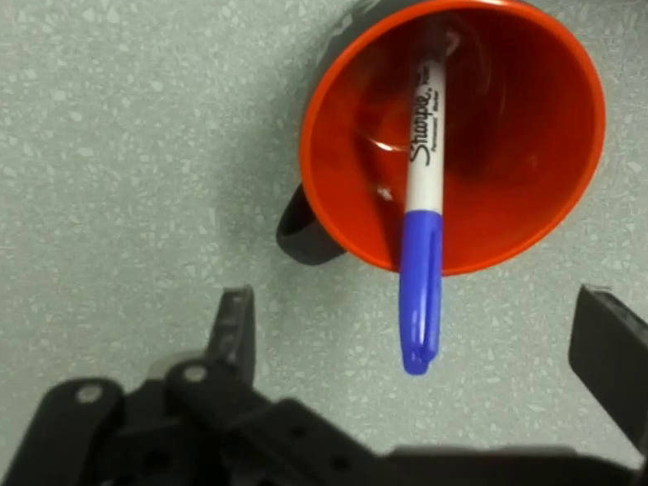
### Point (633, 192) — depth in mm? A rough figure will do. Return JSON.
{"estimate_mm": 283}

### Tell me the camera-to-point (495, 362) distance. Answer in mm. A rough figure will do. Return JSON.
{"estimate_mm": 339}

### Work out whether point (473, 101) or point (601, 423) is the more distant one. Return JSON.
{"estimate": "point (601, 423)"}

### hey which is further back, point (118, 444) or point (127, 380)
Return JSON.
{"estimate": "point (127, 380)"}

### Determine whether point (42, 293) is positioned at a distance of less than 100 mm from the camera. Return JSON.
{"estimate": false}

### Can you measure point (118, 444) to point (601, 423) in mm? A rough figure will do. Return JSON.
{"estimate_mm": 331}

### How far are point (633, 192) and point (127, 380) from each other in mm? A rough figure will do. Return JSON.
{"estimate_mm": 281}

